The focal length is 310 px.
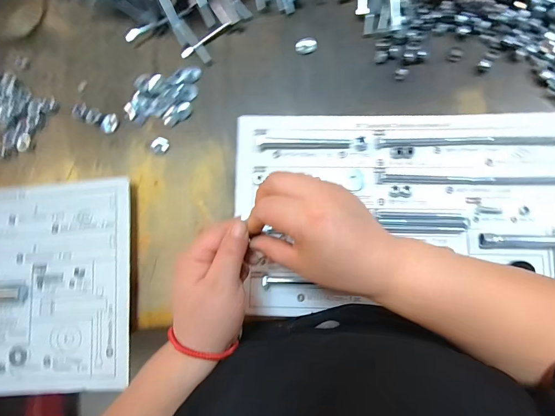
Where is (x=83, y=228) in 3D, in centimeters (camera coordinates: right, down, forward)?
(-23.3, 2.5, 37.8)

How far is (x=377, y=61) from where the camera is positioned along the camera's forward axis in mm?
388

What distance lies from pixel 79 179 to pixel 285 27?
1.081 ft

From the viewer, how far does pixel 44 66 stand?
421mm

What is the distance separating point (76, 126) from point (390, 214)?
411 millimetres

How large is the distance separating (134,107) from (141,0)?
0.139 metres

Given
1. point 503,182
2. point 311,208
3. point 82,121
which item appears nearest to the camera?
point 311,208

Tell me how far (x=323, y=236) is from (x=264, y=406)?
11.8 cm

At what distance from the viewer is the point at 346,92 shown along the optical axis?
39.1cm

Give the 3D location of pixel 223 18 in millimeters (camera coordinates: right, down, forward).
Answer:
(-70, -247, 406)

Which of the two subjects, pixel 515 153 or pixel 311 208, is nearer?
pixel 311 208

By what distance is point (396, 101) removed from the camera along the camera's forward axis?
386mm

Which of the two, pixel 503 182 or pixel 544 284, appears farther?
pixel 503 182

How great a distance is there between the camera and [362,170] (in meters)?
0.374

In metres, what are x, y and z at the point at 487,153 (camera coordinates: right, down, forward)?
(0.249, -0.064, 0.360)

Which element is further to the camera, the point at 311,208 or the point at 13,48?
the point at 13,48

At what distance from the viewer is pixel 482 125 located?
0.364 meters

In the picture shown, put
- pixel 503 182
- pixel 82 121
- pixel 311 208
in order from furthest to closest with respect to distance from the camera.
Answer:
pixel 82 121, pixel 503 182, pixel 311 208

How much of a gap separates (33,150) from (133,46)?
7.45 inches

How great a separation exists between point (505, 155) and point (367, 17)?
0.240m

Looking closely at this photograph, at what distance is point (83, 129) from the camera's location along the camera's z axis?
1.326ft

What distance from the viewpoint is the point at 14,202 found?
39.7 cm

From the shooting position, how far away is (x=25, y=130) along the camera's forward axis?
0.408 metres
